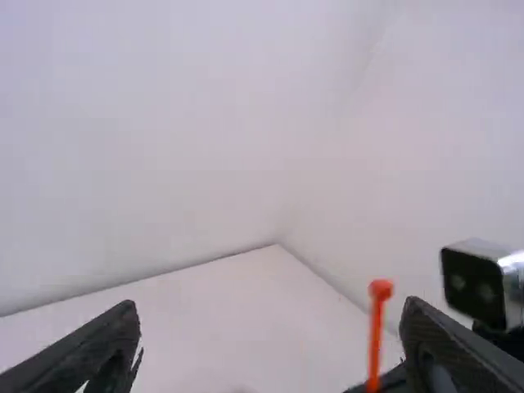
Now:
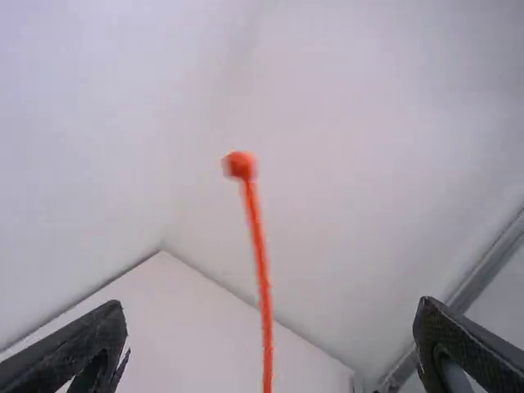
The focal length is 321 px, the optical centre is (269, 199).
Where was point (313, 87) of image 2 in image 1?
[439, 77]
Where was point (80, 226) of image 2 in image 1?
[216, 183]
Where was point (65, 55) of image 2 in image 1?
[227, 18]
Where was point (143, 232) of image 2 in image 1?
[263, 216]
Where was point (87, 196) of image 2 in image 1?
[224, 155]
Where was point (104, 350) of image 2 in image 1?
on the gripper
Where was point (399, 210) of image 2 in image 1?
out of view
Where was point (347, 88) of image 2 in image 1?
[480, 73]
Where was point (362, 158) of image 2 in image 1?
[499, 146]
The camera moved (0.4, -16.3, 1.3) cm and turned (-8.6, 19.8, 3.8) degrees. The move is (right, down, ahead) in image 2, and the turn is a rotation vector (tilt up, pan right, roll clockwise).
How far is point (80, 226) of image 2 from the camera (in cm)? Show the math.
Same point in image 1: (216, 183)
Lens distortion: small
Corrected for the turn = (216, 183) rotated by (8.6, -19.8, -3.8) degrees = (84, 136)
Parallax in y = 136 - 226 = -90 px
Pixels from centre = 136 - 199 = -63 px
Depth = (focal length × move down - pixels from centre × move ahead) / parallax = (321 × (-16.3) - (-63) × 1.3) / (-90) = (-5232.3 - (-81.9)) / (-90) = -5150.4 / (-90) = 57.2 cm
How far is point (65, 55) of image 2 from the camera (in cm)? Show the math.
Same point in image 1: (227, 18)
Lens distortion: small
Corrected for the turn = (227, 18) rotated by (8.6, -19.8, -3.8) degrees = (73, -75)
Parallax in y = -75 - 55 = -130 px
Pixels from centre = -75 - 199 = -274 px
Depth = (focal length × move down - pixels from centre × move ahead) / parallax = (321 × (-16.3) - (-274) × 1.3) / (-130) = (-5232.3 - (-356.2)) / (-130) = -4876.1 / (-130) = 37.5 cm
